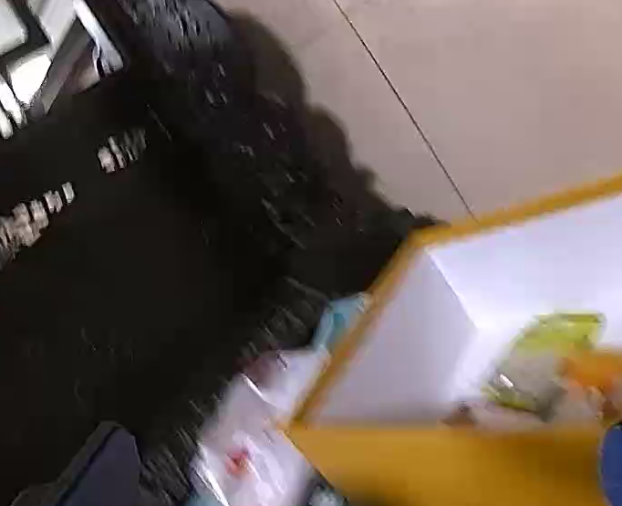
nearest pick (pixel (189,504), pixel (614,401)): pixel (614,401)
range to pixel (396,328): 46 cm
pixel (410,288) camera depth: 48 cm
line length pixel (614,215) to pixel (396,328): 20 cm
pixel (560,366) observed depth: 38 cm
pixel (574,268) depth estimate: 42 cm
